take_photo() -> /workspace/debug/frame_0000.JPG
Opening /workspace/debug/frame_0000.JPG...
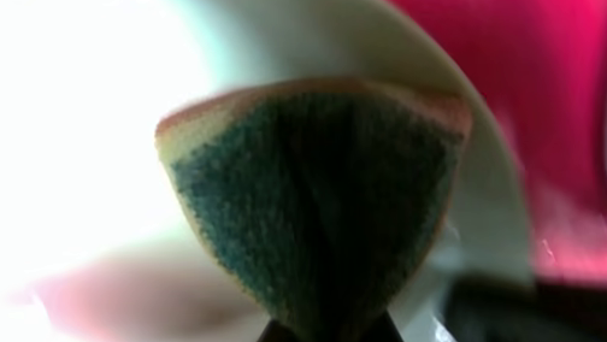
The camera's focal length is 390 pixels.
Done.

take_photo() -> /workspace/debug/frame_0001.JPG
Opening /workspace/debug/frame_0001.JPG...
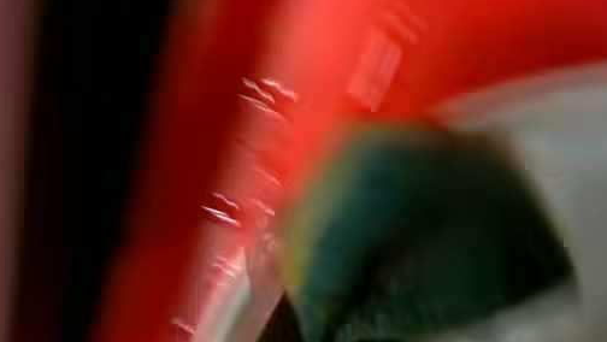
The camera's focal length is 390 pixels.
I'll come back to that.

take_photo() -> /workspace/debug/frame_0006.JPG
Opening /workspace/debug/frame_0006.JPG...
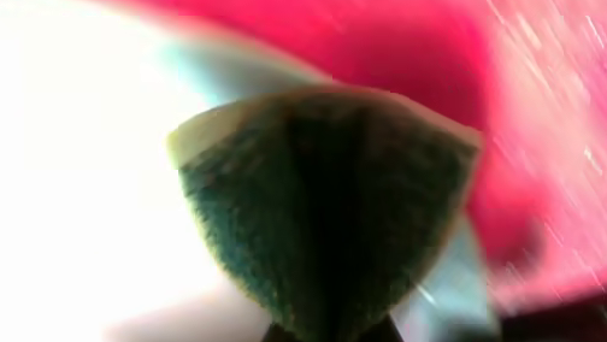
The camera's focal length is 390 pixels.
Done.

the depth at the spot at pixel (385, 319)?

I'd say 7.0 cm.

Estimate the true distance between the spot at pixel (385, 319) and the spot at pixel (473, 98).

roughly 7.0 cm

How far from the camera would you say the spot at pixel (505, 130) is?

About 11.6 cm from the camera.

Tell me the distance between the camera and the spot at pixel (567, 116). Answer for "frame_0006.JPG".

About 12.6 cm.

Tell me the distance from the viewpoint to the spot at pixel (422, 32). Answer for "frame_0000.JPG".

Its depth is about 8.2 cm.

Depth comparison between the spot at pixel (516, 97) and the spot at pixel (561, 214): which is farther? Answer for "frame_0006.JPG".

The spot at pixel (561, 214) is the farther one.

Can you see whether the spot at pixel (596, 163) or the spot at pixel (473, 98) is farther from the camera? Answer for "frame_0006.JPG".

It's the spot at pixel (596, 163).

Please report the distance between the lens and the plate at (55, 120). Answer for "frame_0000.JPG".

Maybe 7.1 cm.

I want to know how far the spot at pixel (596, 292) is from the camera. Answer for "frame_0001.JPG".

9.2 cm or so.

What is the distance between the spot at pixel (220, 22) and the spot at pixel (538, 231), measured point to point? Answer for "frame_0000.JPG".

roughly 11.6 cm

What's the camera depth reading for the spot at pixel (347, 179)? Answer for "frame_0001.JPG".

About 9.6 cm.

